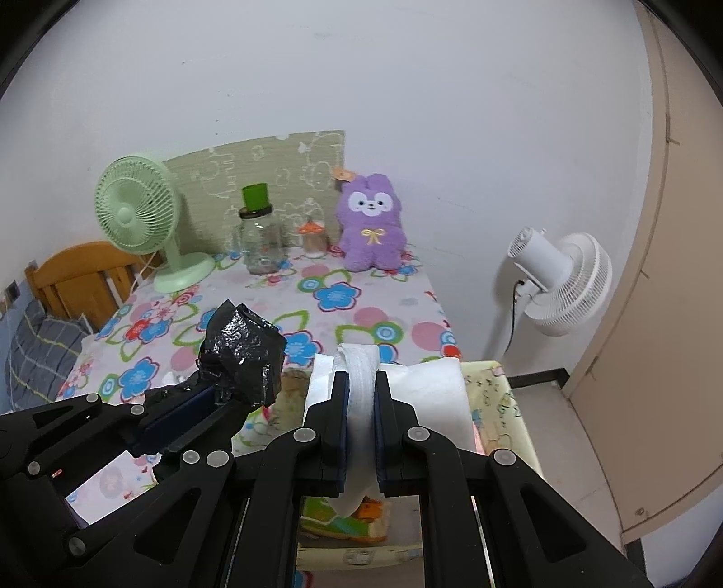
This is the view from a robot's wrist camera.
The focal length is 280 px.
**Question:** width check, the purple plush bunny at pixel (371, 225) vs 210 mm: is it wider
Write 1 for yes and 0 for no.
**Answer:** 0

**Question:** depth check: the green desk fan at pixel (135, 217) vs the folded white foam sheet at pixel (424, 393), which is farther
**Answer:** The green desk fan.

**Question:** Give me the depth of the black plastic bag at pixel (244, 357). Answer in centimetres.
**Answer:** 12.3 cm.

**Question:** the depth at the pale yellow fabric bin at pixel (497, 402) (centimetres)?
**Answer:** 20.8 cm.

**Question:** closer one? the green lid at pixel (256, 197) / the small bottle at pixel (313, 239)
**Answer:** The green lid.

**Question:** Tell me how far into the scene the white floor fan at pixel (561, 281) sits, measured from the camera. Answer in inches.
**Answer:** 20.9 in.

